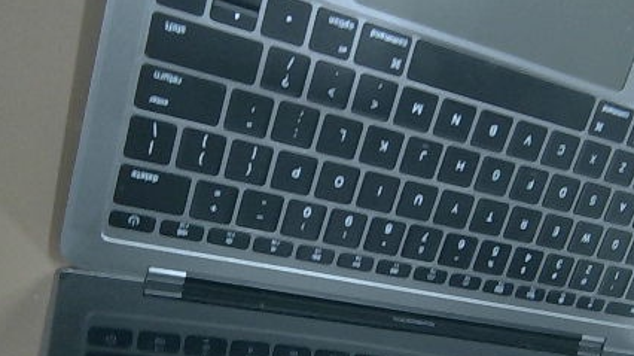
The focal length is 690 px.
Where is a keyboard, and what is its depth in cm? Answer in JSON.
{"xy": [307, 136], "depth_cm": 27.6}
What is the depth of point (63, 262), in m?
0.267
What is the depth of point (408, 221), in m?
0.304
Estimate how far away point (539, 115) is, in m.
0.309
